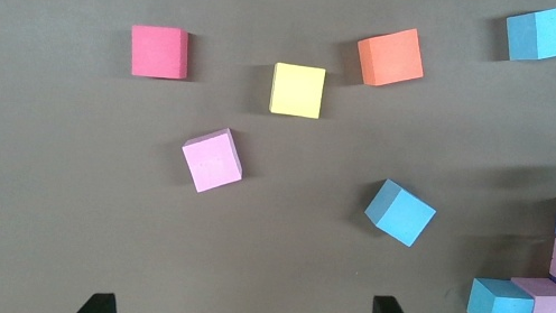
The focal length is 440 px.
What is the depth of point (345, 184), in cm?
63.4
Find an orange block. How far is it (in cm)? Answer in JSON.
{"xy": [391, 58], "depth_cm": 54.3}
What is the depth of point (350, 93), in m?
0.610
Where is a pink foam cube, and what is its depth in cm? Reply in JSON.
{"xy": [159, 49], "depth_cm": 52.6}
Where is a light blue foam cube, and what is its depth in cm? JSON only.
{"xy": [396, 212], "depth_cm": 58.2}
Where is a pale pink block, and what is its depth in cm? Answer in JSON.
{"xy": [212, 156], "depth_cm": 55.4}
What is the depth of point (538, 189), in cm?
65.5
